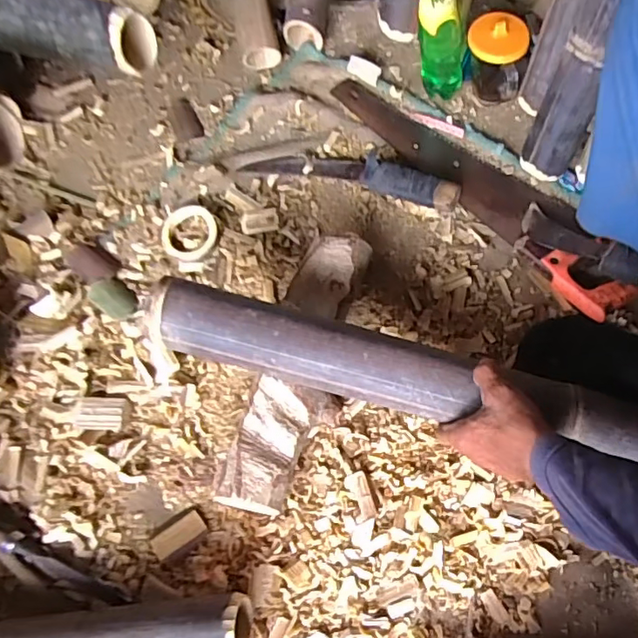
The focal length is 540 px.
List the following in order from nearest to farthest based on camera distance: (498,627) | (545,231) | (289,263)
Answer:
(498,627)
(545,231)
(289,263)

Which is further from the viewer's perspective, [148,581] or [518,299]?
[518,299]

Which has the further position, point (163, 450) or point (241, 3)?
point (241, 3)

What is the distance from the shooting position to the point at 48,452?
0.665 meters

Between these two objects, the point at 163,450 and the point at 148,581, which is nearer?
the point at 148,581

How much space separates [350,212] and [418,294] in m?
0.151

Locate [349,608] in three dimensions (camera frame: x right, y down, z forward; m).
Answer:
(0.033, 0.299, 0.531)

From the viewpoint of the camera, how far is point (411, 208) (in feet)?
2.357

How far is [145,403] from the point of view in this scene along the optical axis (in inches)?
26.81

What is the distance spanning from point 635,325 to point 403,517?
357 mm

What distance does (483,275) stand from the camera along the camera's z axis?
2.171 feet

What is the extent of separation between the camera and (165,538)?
60.2 cm

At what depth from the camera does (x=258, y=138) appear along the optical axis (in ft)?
2.665

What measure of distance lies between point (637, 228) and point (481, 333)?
249 millimetres

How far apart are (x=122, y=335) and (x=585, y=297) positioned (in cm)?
55.3

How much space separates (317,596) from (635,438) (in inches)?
14.31

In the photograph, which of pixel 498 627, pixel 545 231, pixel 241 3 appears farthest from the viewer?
pixel 241 3

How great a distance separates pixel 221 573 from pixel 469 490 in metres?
0.274

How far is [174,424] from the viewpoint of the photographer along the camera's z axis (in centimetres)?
66.1

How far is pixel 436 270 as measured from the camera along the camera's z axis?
2.207 ft

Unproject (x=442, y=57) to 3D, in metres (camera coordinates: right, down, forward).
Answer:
(0.179, -0.355, 0.769)

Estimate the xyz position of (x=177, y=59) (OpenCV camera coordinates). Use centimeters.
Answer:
(-18.7, -36.8, 90.3)

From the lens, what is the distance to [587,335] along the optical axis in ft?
1.926
